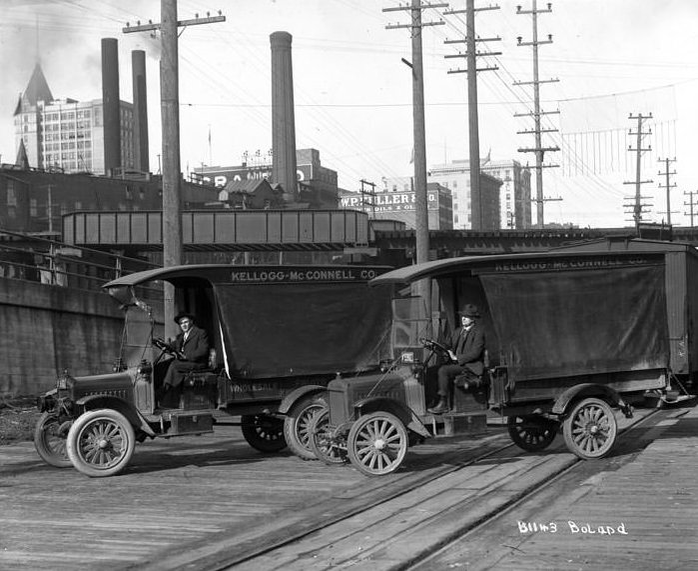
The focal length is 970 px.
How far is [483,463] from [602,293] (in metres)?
2.95

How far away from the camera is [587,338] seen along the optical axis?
44.5 feet

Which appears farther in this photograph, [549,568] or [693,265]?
[693,265]

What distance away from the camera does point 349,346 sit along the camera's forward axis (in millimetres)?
15078

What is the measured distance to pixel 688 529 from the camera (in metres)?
8.55

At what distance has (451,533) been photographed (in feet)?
27.9

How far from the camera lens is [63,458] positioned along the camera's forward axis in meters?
13.7

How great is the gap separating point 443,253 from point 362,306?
163 ft

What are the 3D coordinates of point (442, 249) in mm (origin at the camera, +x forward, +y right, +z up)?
(63438, 6115, 2342)

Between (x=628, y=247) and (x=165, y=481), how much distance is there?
1469cm

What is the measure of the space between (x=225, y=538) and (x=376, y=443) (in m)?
3.82

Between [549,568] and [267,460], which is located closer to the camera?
[549,568]

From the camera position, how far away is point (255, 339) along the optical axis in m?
14.2

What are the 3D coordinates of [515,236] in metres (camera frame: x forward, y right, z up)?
(62.88, 10.77, 3.16)

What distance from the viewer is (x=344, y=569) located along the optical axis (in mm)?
7375

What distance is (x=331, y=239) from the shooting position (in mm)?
61281

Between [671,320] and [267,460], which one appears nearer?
[267,460]

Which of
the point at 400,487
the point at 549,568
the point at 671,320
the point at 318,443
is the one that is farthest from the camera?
the point at 671,320

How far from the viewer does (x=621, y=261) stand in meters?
13.9

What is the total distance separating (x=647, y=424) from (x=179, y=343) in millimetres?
8796

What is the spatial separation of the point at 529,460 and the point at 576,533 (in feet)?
15.9

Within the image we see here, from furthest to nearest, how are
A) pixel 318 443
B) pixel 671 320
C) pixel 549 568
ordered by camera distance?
1. pixel 671 320
2. pixel 318 443
3. pixel 549 568

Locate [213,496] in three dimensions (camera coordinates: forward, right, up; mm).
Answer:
(11023, -1537, -2385)
